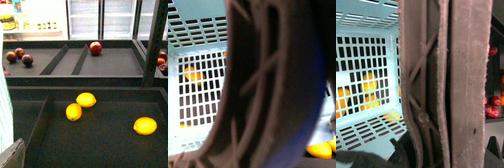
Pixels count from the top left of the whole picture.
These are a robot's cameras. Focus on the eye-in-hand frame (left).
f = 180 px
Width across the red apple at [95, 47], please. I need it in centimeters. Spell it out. Ten centimetres
